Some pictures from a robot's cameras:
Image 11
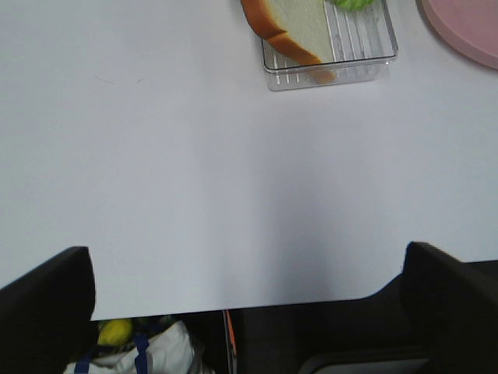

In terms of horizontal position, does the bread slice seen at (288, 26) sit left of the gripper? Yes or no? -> no
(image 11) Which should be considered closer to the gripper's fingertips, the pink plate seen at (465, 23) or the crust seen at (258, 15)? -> the crust
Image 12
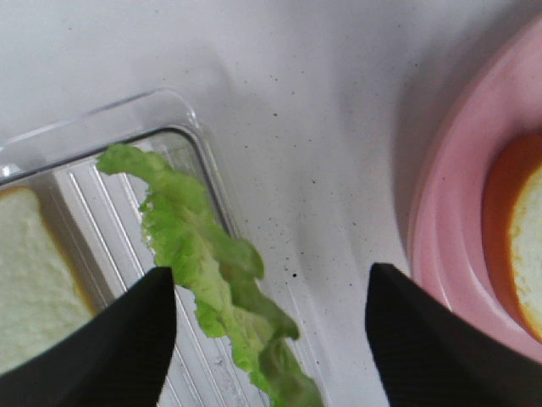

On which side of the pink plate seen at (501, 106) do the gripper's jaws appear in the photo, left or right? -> left
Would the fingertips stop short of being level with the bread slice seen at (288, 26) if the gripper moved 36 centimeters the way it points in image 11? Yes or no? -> no
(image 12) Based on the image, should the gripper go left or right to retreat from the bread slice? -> left
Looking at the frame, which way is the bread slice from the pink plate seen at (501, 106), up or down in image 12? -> down
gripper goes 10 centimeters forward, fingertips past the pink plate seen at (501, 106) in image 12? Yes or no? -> yes
